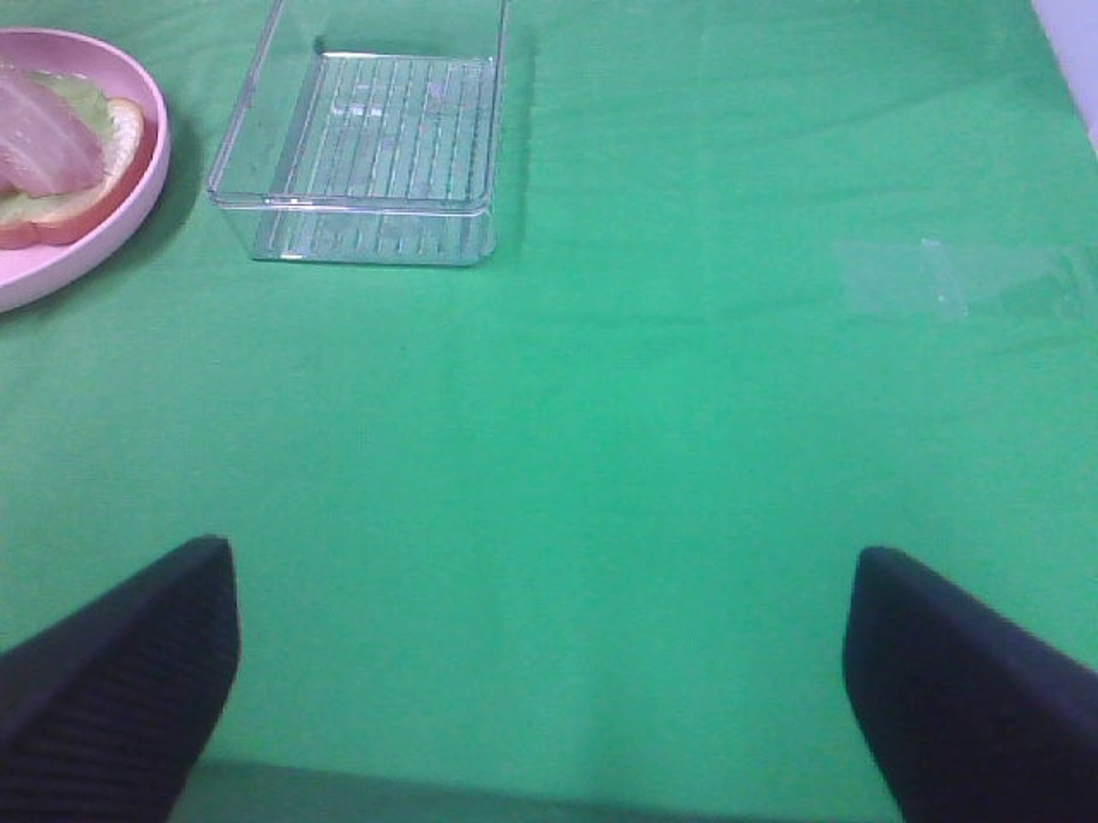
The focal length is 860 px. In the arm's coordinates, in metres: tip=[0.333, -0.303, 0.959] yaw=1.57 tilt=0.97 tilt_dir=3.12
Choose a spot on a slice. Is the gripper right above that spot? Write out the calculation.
Slice: pixel (55, 222)
Spot straight below the gripper: (517, 821)
Gap right in the picture ≈ -0.226 m
Gap up in the picture ≈ 0.259 m
Picture right, in the arm's axes = (cos(yaw), sin(yaw)) = (cos(1.57), sin(1.57)) = (0.001, 1.000)
Picture up, in the arm's axes = (-sin(yaw), cos(yaw)) = (-1.000, 0.001)
Move = gap right * picture right + gap up * picture up = -0.226 * (0.001, 1.000) + 0.259 * (-1.000, 0.001) = (-0.259, -0.226) m
New position = tip + move = (0.333, -0.303) + (-0.259, -0.226) = (0.074, -0.529) m
Length of the move = sqrt((-0.259)^2 + (-0.226)^2) = 0.344 m
Lined up (within 0.02 m)? 0.344 >= 0.02, so no
